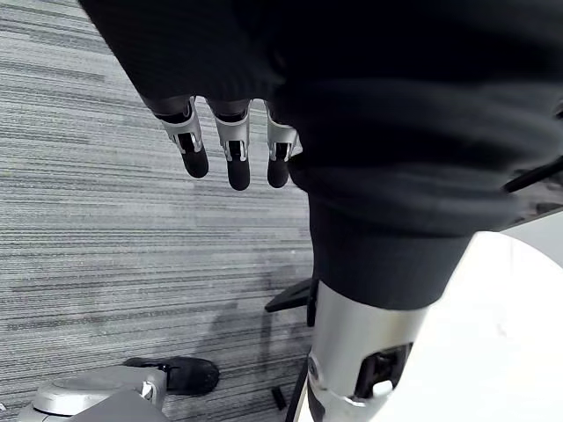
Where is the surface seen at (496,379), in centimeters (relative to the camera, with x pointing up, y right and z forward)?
(-20.2, 26.4, 33.6)

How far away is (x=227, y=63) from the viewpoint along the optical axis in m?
0.06

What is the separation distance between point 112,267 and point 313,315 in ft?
1.97

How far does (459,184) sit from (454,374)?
0.36m

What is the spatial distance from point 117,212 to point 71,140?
0.671ft

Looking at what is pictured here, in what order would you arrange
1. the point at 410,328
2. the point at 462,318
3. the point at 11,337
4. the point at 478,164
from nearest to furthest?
1. the point at 478,164
2. the point at 410,328
3. the point at 462,318
4. the point at 11,337

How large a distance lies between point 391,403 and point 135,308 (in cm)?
50.7

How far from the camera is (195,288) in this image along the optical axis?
60.6 cm

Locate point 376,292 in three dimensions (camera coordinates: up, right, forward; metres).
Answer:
(-0.019, 0.022, 0.068)

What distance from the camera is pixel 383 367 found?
80 millimetres

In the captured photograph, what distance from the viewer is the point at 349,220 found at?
6.4cm

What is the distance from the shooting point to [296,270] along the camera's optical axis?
70.7 cm

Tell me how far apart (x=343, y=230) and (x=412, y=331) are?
0.128 feet

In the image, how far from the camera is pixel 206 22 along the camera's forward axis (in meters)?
0.05

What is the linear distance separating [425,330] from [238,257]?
45.0 cm

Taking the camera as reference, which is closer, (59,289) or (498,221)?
(498,221)

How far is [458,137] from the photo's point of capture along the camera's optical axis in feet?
0.17

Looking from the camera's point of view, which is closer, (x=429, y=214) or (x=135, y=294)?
(x=429, y=214)

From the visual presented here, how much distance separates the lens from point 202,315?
594 mm

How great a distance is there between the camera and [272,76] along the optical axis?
6.2cm

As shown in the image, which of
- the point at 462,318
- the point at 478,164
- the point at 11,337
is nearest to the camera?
the point at 478,164

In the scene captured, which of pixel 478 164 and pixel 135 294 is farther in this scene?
pixel 135 294

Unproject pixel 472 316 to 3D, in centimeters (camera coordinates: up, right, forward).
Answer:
(-12.9, 24.6, 35.6)
